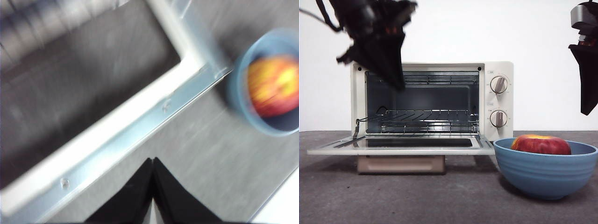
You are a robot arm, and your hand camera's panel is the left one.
- Looking down the gripper's axis, how far ahead of the tips is the bowl at <240, 100>? In centimeters, please.
= 13.1
- Looking down the gripper's axis, how far ahead of the tips is the apple at <273, 85>? In centimeters, please.
= 13.0
- vertical distance from gripper axis to the apple at <273, 85> (tool frame)? In centimeters, please. Positive means down.
= -1.4
- Should you shift left or right to be lined up with the apple at <273, 85>?
= right
